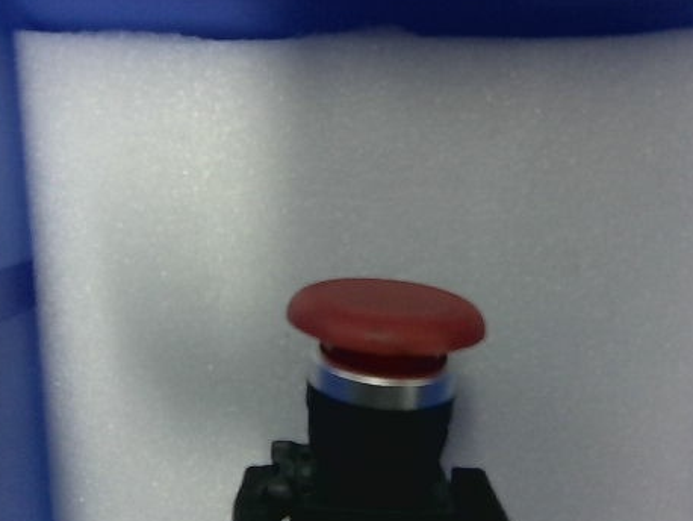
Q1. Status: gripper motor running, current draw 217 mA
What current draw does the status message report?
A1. The reported current draw is 217 mA.

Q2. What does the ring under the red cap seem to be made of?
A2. It looks like shiny metal.

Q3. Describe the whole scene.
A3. A red mushroom-shaped push button with a silvery ring and a black body stands at the bottom of the view. Behind it is a pale, grainy white-grey surface, with blue edges along the top and left. Dark parts are visible on both sides of the button's body at the bottom of the picture.

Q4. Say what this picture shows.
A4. It shows a red push button with a black body in front of a pale surface with blue edges.

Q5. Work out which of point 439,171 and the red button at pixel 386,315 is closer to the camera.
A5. The red button at pixel 386,315

